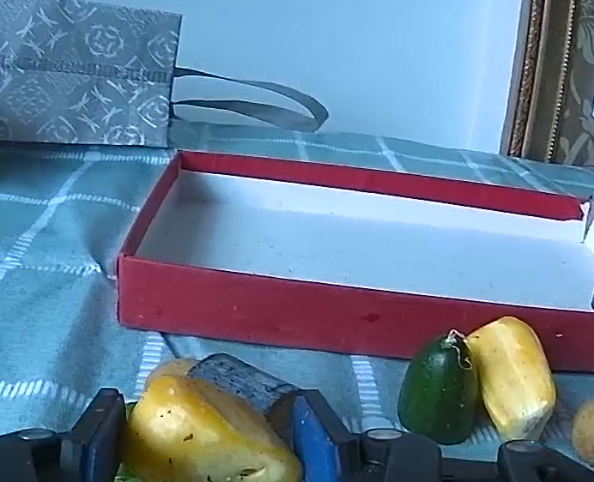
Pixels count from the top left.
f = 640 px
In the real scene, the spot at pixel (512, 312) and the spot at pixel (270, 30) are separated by 0.62 meters, point to point.
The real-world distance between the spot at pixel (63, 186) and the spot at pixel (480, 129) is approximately 0.59 meters.
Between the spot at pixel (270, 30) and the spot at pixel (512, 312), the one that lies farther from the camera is the spot at pixel (270, 30).
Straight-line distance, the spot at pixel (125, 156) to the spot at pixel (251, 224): 0.16 meters.
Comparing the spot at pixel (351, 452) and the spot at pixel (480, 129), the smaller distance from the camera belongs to the spot at pixel (351, 452).
